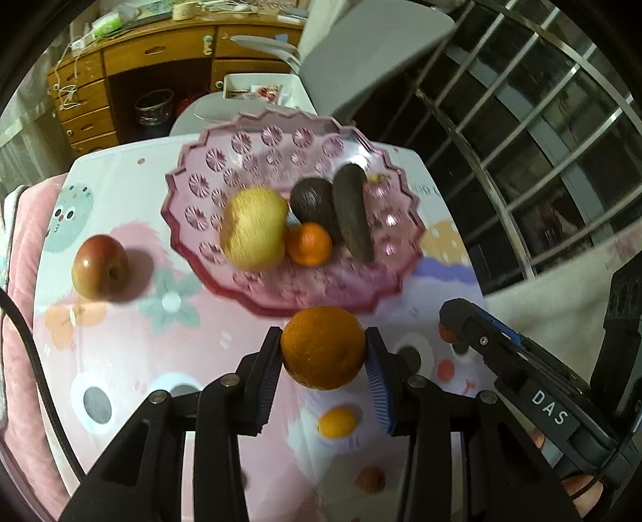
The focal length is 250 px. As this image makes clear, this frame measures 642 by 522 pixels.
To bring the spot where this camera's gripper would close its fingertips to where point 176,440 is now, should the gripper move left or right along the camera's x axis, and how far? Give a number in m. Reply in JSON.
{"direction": "left", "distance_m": 0.043}

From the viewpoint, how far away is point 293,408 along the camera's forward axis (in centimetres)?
21.7

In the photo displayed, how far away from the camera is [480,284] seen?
18.62 inches

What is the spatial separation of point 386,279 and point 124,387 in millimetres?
287

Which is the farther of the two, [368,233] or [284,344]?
[368,233]

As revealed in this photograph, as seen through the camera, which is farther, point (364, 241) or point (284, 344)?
point (364, 241)

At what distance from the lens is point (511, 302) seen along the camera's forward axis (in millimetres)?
295

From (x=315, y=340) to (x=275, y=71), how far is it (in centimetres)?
108.3

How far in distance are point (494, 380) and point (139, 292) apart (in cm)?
50.5

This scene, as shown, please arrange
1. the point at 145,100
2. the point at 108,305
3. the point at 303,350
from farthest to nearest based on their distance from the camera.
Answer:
the point at 145,100
the point at 108,305
the point at 303,350

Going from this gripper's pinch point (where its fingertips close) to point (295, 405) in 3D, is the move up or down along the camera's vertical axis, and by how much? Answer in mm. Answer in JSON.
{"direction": "down", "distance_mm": 97}

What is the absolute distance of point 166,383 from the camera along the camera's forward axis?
0.621 ft

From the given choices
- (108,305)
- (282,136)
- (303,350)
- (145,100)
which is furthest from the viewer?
(145,100)

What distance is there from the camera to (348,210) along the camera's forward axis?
234 mm

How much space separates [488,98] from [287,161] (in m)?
0.487

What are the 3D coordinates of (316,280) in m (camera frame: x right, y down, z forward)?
(-0.004, 0.008, 0.246)

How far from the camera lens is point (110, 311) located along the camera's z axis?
0.631ft

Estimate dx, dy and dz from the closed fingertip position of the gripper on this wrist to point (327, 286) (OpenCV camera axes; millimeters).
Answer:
(7, -21, 102)

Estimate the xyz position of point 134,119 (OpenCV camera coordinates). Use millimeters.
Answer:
(-1005, -826, 857)

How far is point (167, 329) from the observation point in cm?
21.0

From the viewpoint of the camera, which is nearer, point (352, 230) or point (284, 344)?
point (284, 344)

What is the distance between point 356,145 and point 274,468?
399mm

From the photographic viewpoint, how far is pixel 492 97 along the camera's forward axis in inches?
13.50

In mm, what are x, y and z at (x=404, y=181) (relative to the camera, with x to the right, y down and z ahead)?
(106, -114, 285)

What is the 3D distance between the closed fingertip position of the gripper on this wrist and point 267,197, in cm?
11.9

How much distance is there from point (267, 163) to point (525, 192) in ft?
1.537

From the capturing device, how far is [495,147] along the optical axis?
0.379 meters
